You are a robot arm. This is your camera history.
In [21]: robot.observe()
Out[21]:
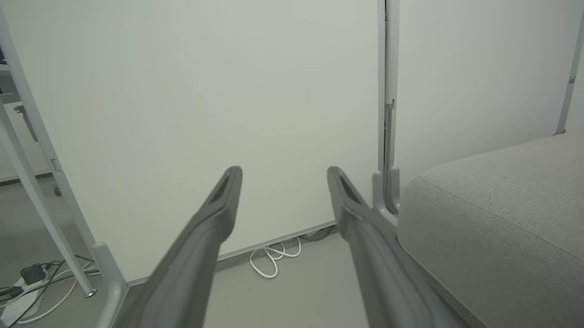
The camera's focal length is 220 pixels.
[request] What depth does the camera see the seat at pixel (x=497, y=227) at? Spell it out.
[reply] Three hundred ninety-one millimetres.
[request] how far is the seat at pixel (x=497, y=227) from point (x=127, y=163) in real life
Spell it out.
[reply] Eight hundred sixty-eight millimetres.
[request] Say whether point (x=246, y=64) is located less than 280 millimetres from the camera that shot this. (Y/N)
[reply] N.
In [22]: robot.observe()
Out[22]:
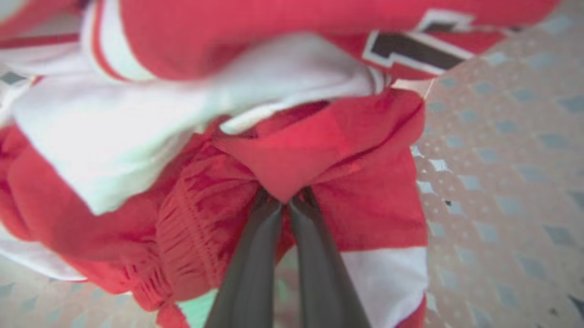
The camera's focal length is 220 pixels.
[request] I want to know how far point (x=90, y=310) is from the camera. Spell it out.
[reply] One hundred ten millimetres.
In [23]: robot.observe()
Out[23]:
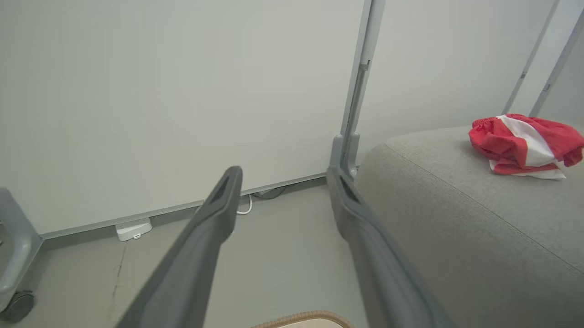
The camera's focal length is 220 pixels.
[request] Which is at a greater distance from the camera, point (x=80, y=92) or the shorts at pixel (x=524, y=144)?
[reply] Point (x=80, y=92).
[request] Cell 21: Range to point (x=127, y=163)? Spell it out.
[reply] Six hundred twelve millimetres.
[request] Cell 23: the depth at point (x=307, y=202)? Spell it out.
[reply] Eight hundred seventy-three millimetres.
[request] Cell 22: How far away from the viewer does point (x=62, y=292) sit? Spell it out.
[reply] One hundred nine millimetres.
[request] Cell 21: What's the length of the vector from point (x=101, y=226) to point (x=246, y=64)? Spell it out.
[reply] Six hundred thirty-nine millimetres.
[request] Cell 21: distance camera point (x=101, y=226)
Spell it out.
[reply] Six hundred thirty-eight millimetres.
